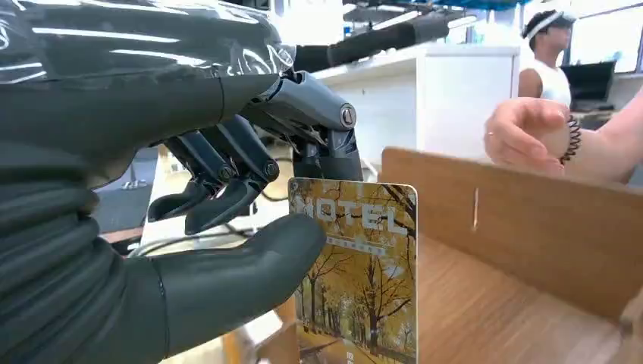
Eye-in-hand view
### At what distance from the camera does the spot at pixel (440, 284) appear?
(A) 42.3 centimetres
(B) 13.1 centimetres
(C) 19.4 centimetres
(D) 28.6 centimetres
C

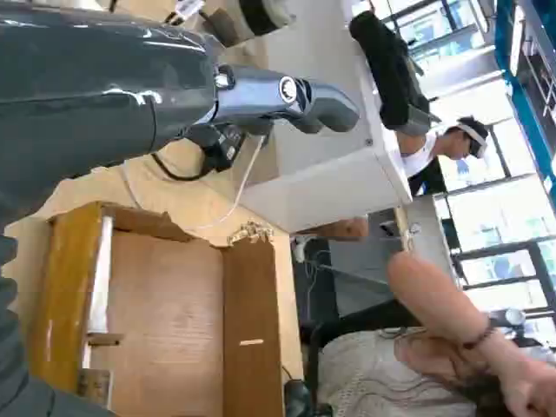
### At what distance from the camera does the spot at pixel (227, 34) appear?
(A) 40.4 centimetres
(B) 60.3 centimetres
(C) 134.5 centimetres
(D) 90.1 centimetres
B

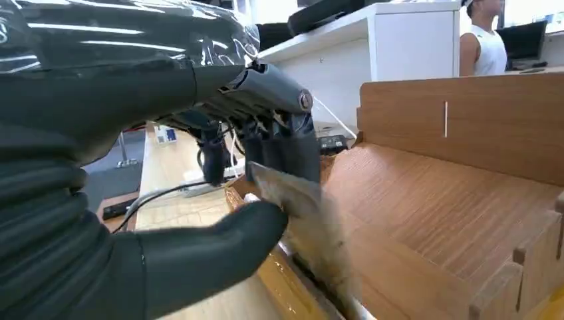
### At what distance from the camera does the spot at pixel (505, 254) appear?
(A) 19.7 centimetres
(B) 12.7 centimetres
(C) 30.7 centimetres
B

